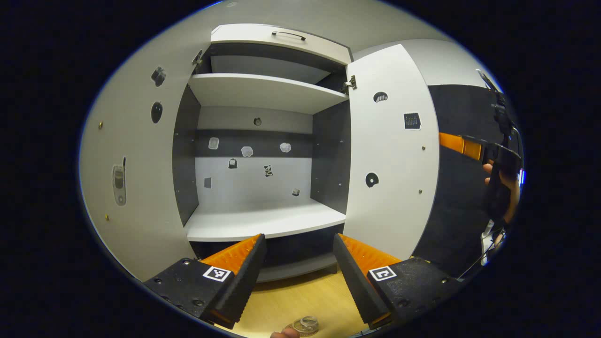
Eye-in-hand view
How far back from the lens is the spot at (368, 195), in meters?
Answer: 0.337 meters.
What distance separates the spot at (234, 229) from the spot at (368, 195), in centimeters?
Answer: 34.3 centimeters.
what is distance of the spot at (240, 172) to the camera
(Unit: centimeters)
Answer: 54.1 centimeters.
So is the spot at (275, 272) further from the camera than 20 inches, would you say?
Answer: No.
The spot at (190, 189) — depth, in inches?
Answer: 15.4 inches.
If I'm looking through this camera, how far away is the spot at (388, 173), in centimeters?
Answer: 28.5 centimeters.
